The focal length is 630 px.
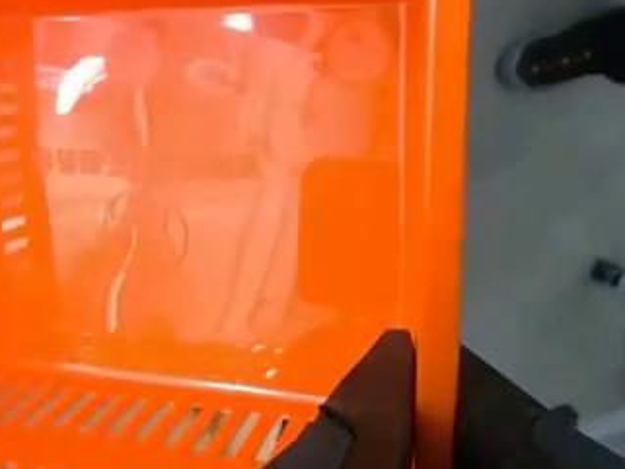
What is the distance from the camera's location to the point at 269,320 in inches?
8.27

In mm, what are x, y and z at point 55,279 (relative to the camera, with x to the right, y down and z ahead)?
(-91, 16, 233)

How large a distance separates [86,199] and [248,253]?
0.200 ft

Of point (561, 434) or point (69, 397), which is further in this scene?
point (69, 397)

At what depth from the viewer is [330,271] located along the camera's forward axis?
0.201m

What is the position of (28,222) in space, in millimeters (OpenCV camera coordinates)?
(-100, -4, 231)

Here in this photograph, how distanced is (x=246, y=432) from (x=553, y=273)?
1083 millimetres

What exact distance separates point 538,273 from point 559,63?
0.385 m

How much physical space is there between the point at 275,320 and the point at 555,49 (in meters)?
0.948

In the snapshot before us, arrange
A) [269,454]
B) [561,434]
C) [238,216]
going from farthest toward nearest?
[238,216] → [269,454] → [561,434]

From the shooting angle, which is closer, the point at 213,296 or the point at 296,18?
the point at 296,18

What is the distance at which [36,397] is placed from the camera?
22.0 cm

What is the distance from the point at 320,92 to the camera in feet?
0.629

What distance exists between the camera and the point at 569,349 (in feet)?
4.012

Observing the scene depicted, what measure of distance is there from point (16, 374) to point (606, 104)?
1089 mm

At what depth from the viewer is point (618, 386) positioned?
1.274 metres

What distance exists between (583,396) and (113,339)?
1.254 m

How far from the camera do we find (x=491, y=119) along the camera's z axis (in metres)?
1.049

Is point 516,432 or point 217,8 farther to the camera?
point 217,8

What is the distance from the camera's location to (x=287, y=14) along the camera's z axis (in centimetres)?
19.0

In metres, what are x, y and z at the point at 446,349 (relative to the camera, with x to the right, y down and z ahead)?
(0.017, 0.014, 0.076)

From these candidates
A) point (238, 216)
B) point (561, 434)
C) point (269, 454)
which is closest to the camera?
point (561, 434)

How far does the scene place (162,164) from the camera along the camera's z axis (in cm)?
21.3
